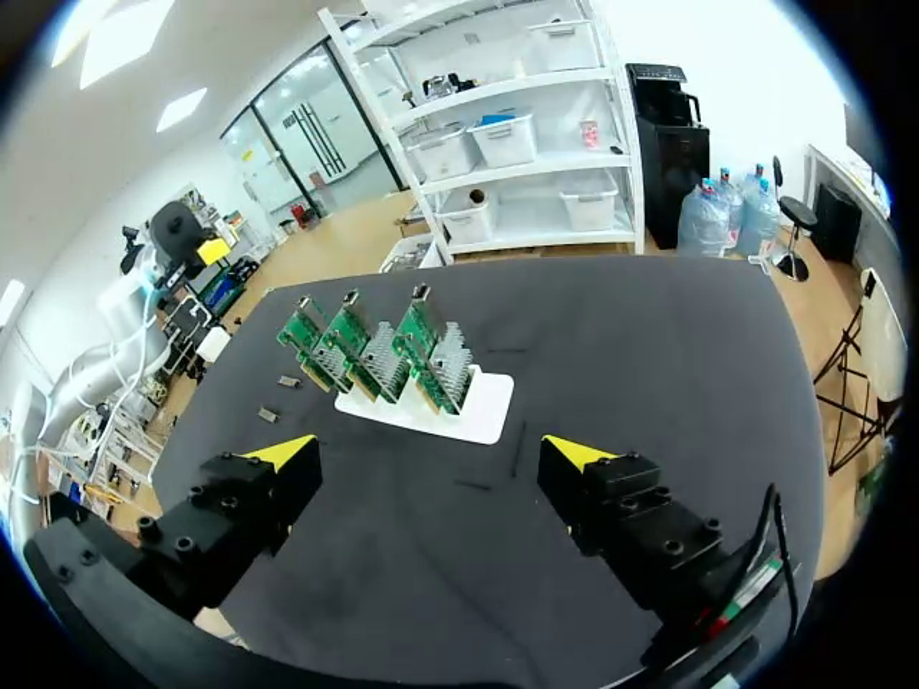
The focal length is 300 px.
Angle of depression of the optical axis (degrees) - 46 degrees
